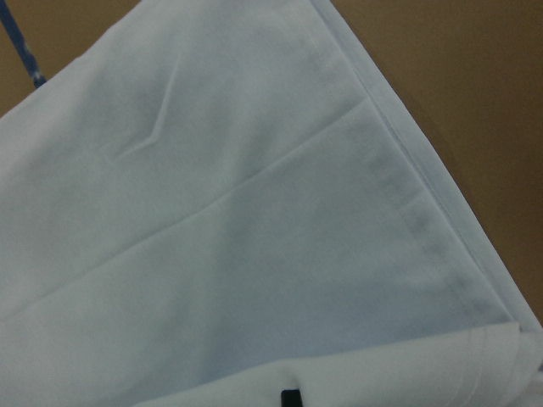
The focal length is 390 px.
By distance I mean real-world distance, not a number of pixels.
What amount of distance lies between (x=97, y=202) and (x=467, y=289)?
24.3 cm

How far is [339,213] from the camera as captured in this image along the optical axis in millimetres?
240

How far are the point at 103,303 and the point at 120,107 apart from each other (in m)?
0.135

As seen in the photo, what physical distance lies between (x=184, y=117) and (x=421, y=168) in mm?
154

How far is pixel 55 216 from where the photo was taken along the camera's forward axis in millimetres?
278

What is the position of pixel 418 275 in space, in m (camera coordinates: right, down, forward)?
(0.086, 0.043, 0.231)

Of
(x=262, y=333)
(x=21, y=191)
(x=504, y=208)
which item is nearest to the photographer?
(x=504, y=208)

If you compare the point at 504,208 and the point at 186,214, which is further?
the point at 186,214

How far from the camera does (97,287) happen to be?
0.891ft

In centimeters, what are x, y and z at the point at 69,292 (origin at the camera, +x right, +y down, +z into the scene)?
(-14.2, 6.4, 27.5)

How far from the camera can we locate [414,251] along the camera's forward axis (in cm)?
23.2

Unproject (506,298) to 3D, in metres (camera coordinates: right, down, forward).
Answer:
(0.133, 0.055, 0.224)

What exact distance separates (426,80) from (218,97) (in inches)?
5.08

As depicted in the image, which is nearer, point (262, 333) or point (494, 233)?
point (494, 233)

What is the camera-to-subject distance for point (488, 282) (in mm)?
225

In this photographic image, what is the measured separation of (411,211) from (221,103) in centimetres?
13.7

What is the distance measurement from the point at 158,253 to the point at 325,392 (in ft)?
0.479

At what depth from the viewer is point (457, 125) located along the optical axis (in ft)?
0.759

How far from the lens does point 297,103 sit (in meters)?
0.247

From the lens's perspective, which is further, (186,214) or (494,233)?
(186,214)

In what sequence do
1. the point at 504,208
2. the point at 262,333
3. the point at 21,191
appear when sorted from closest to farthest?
the point at 504,208
the point at 262,333
the point at 21,191

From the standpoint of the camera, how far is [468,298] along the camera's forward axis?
0.743 feet

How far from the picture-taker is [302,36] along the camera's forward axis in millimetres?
246
